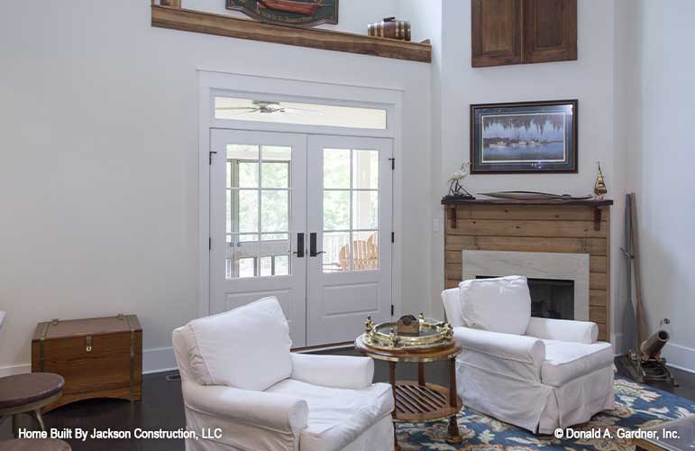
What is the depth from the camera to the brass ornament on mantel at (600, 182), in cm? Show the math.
Edge pixels: (599, 161), (599, 199)
True size across the line of sight ≈ 30.5 cm
Size in pixels = 199 - 161 = 38 px
Focal length ≈ 580 px
Distance = focal length * true size / size in pixels = 580 * 30.5 / 38 = 465.5 cm
